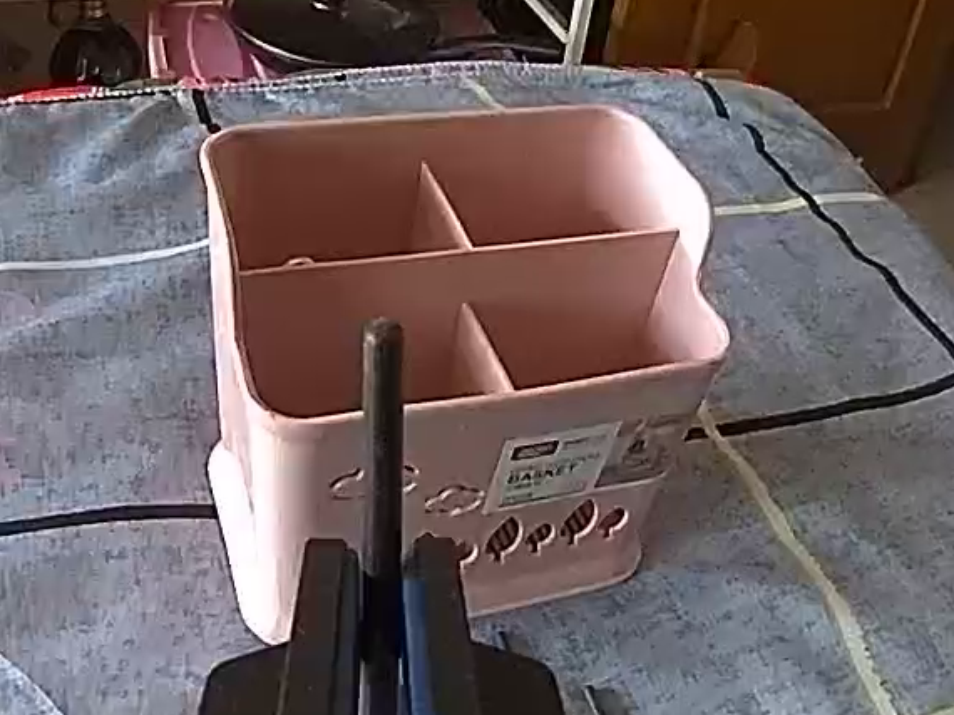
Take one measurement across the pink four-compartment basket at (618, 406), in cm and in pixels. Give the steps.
Physical size ≈ 16.8 cm
Edges: (453, 113), (478, 609)
Apparent size = sqrt((478 - 453)^2 + (609 - 113)^2) = 497 px
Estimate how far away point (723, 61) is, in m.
1.65
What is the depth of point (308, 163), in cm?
32.1
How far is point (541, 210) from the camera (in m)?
0.35
